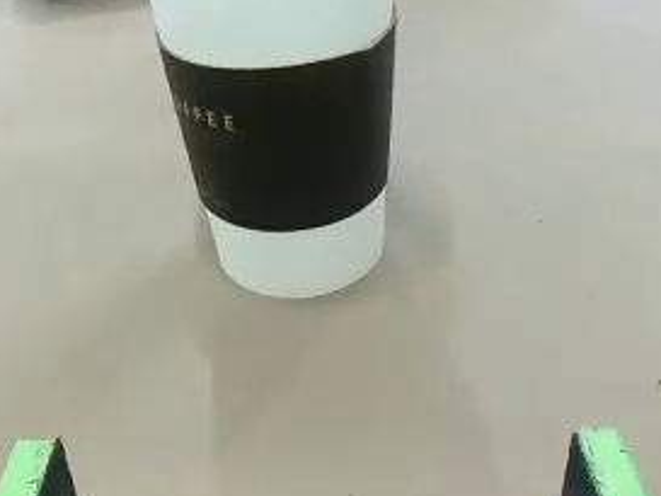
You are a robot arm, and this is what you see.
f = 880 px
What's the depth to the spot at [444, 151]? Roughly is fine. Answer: 368 mm from the camera.
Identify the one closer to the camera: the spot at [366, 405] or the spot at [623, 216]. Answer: The spot at [366, 405] is nearer.
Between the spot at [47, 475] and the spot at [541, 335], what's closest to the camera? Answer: The spot at [47, 475] is nearer the lens.
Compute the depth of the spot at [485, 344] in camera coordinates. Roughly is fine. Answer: Around 274 mm.
